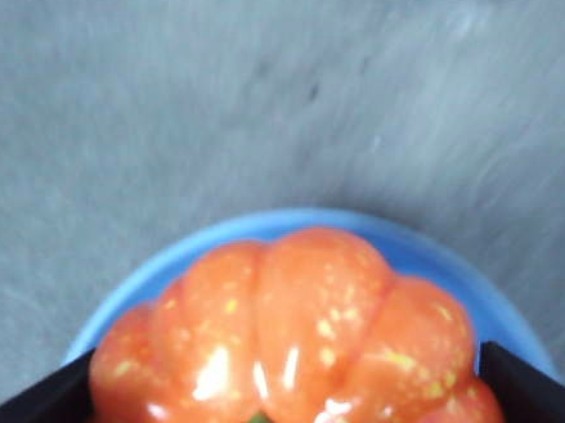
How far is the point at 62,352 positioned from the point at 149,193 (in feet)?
0.213

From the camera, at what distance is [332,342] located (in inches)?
3.41

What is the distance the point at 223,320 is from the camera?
0.299 ft

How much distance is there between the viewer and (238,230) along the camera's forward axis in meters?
0.160

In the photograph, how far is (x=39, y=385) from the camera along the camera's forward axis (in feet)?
0.341

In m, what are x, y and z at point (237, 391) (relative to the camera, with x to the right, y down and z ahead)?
(-0.007, 0.027, 0.086)

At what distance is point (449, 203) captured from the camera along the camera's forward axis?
0.213m

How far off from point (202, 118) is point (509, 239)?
0.123 metres

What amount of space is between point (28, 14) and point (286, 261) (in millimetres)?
195

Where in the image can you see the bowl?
(193,253)

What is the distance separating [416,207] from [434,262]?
0.053 meters

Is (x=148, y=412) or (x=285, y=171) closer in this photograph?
(x=148, y=412)

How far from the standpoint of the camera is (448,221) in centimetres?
21.2

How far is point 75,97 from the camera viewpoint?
0.229 metres

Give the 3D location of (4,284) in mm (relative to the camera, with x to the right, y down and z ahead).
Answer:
(-101, 27, 214)

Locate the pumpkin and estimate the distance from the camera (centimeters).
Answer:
(295, 358), 8.5 centimeters

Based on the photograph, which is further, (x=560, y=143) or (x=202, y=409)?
(x=560, y=143)

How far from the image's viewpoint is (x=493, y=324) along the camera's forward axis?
6.27 inches
